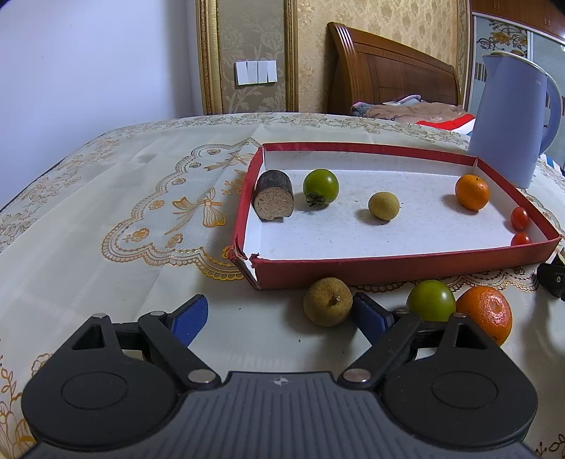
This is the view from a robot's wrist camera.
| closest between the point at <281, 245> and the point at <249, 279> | point at <249, 279> |
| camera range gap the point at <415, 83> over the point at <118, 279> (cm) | 118 |
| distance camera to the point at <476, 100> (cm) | 242 |
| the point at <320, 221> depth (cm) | 23 |
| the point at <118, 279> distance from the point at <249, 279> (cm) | 11 |
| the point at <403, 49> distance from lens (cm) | 121 |
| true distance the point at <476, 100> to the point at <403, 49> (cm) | 228 |
